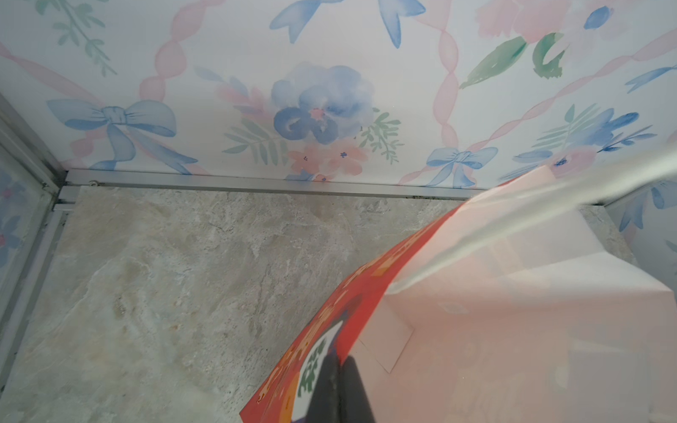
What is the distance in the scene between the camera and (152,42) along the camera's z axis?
0.31 m

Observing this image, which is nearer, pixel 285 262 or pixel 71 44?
pixel 71 44

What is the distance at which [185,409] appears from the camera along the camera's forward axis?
0.34m

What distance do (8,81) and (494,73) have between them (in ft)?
2.01

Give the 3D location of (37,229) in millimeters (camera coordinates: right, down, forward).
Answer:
(-428, 23, 410)

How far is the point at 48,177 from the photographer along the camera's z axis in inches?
16.67

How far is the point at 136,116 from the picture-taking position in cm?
38.8

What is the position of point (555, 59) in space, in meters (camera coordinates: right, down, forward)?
(0.310, -0.203, 0.398)

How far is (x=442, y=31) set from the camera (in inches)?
13.58

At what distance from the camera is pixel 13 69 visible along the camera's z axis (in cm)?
32.0

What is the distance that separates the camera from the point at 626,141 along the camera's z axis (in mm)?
577

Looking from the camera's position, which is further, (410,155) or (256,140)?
(410,155)

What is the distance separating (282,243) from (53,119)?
0.34 m

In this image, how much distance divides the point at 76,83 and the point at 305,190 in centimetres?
32.9

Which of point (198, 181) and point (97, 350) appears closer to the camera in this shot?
point (97, 350)

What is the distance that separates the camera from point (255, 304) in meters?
0.41

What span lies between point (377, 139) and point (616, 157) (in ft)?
1.86
